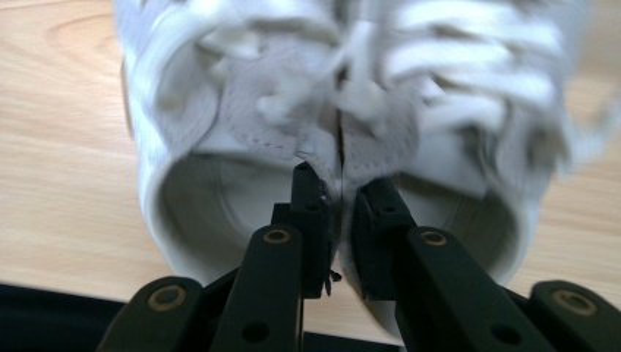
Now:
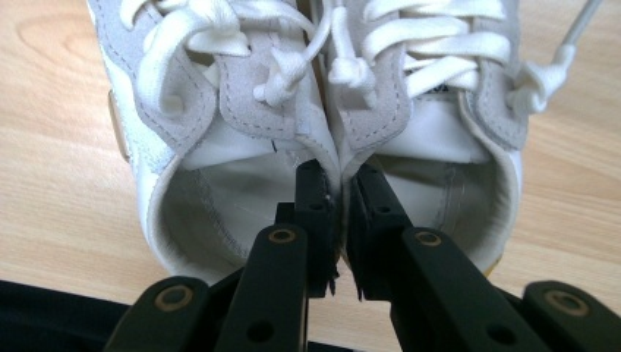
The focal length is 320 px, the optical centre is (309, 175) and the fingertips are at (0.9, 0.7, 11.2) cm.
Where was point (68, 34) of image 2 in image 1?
[103, 37]
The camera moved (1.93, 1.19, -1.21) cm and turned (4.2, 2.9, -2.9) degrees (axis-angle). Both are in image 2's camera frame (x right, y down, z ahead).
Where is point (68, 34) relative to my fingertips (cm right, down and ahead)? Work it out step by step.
In image 1: (103, 37)
Lens distortion: small
Without the rotation = (103, 37) rotated by (-4.2, -2.9, 2.9) degrees = (93, 49)
Parallax in x = 93 − 68 = 25 px
Pixels from centre = 93 − 309 = -216 px
Depth = (focal length × move right − pixels from centre × move ahead) / parallax = (320 × 1.93 − (-216) × (-1.21)) / 25 = (617.6 − 261.36) / 25 = 356.24 / 25 = 14.2 cm
Right of the camera ≈ -10.8 cm
Down from the camera ≈ -6.4 cm
Offset = (right, down, depth) − fingertips = (-10.8, -6.4, 14.2) − (0.9, 0.7, 11.2) = (-11.7, -7.1, 3.0) cm
Would closing now pinch that exact spot? no
